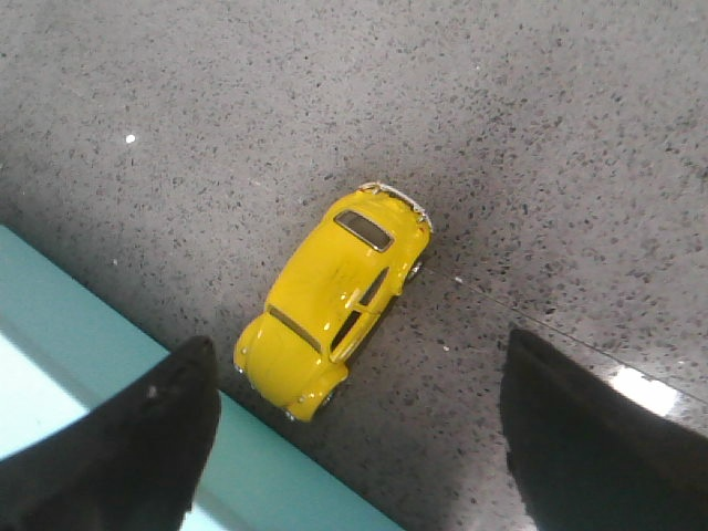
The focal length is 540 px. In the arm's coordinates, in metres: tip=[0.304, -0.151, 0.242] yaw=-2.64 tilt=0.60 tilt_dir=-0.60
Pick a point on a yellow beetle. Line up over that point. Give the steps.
Yellow beetle: pixel (355, 262)
Spot straight below the gripper: (429, 370)
Gap right in the picture: about -0.024 m
Gap up in the picture: about 0.042 m
Picture right, in the arm's axes = (cos(yaw), sin(yaw)) = (cos(-2.64), sin(-2.64)) = (-0.877, -0.481)
Picture up, in the arm's axes = (-sin(yaw), cos(yaw)) = (0.481, -0.877)
Move = gap right * picture right + gap up * picture up = -0.024 * (-0.877, -0.481) + 0.042 * (0.481, -0.877) = (0.041, -0.025) m
Goal = tip + move = (0.304, -0.151) + (0.041, -0.025) = (0.345, -0.176) m
Distance to move = sqrt(0.041^2 + (-0.025)^2) = 0.048 m
Lined up before the move (within 0.02 m)? 0.048 >= 0.02, so no
